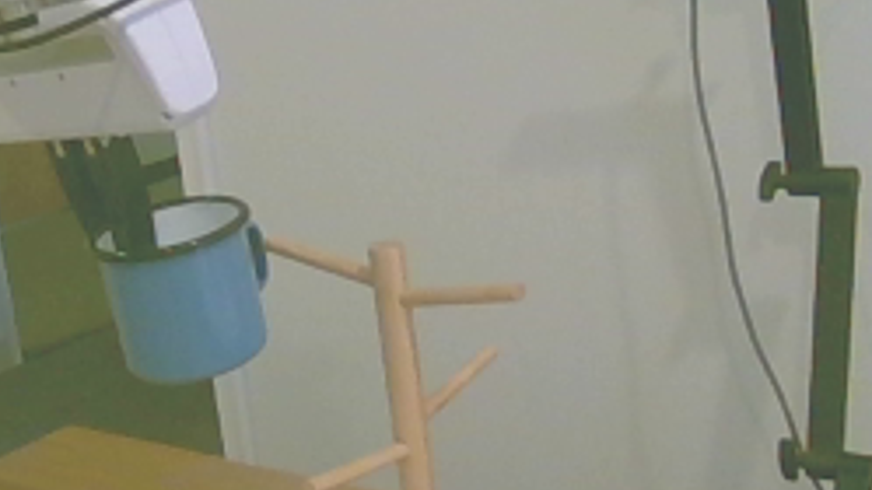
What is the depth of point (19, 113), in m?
0.76
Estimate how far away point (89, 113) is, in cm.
71.4
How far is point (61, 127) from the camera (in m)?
0.74
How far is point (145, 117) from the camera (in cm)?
68.4
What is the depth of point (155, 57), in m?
0.66
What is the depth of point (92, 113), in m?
0.71
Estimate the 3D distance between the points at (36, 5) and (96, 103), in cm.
5.7
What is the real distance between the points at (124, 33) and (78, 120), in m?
0.08
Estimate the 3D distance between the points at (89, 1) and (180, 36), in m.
0.05
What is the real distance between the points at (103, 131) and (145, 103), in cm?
5.9
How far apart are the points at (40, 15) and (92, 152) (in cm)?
8.5
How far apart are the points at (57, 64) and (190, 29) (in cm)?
8.1
